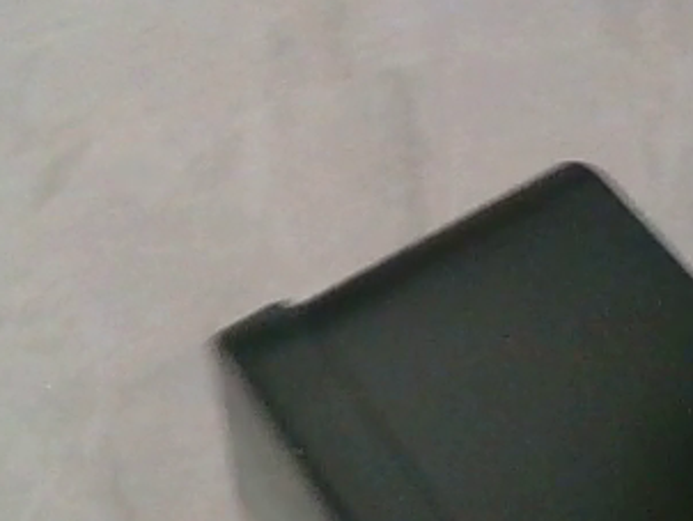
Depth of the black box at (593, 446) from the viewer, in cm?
15.0 centimeters.
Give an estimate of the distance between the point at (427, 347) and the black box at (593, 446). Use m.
0.033 meters.
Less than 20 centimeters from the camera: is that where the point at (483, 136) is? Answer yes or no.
No.
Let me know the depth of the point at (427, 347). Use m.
0.158 meters.
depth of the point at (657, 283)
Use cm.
16.7 centimeters.
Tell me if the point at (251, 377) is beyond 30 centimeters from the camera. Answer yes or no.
No.
